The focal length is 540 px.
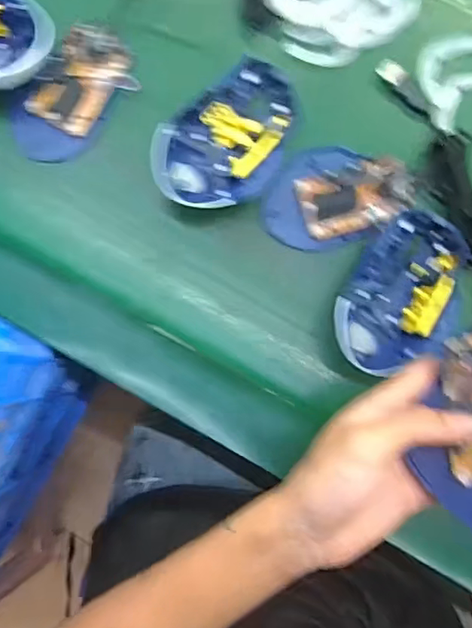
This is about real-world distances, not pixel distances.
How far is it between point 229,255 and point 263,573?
0.219 metres

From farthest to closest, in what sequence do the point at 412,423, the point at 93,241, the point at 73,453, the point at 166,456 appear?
the point at 73,453 → the point at 166,456 → the point at 93,241 → the point at 412,423

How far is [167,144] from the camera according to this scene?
36.7 cm

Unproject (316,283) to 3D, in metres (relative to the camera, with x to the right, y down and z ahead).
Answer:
(0.056, -0.021, 0.401)

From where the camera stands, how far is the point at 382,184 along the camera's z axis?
40.6cm

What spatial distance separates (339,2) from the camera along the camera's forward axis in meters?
0.429

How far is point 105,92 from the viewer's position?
1.330ft

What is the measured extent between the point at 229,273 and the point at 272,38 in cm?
18.3

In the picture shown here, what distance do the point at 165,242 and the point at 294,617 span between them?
0.298 meters

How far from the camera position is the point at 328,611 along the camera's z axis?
398mm

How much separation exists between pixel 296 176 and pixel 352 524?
24.8 centimetres

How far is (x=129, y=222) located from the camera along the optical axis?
1.313 feet

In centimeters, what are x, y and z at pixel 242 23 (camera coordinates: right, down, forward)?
(0.2, -22.3, 43.0)

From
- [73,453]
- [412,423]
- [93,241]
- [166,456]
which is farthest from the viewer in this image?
[73,453]

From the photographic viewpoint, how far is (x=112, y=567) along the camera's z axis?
0.435 meters

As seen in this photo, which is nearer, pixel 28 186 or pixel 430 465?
pixel 430 465

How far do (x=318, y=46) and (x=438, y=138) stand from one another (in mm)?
113

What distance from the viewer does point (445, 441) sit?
0.295 m

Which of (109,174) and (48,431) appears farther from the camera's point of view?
(48,431)

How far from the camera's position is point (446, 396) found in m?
0.317

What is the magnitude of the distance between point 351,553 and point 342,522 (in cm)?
3.7

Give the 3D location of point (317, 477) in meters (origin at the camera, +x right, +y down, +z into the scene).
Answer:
(0.043, 0.089, 0.293)

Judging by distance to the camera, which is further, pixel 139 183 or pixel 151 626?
pixel 139 183
